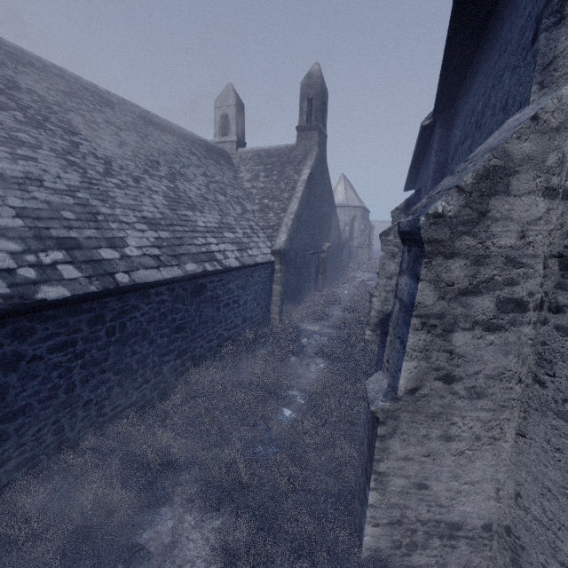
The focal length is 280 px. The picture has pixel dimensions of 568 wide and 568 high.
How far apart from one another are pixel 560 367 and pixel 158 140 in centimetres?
1314

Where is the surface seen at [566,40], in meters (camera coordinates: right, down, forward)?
(2.42, -2.09, 2.44)

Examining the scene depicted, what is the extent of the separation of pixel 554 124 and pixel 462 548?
424 centimetres

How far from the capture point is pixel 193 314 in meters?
7.14

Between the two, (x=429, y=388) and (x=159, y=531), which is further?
(x=159, y=531)

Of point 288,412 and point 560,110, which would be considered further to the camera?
point 288,412

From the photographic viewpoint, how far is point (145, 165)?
8.82m

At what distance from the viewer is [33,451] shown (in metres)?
4.12

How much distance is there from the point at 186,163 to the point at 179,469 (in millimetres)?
10744

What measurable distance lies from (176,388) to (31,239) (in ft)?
13.9

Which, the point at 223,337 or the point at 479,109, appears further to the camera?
the point at 223,337

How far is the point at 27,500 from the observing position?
347 centimetres

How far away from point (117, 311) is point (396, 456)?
4919 mm

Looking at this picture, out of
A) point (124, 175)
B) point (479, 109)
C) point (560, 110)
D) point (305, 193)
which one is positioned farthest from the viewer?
point (305, 193)

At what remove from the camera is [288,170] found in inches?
599

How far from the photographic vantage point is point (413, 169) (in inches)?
533

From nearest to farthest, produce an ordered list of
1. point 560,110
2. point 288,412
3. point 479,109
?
point 560,110, point 479,109, point 288,412

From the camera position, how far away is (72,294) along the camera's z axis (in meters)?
4.23

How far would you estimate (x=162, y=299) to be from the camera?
6.16 m

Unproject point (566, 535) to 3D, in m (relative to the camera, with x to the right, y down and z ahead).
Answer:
(2.50, 2.23, 2.51)

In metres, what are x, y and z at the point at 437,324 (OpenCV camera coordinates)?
(1.45, 0.38, 2.67)

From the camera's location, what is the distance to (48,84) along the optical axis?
841cm

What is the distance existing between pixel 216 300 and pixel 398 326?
5.91m
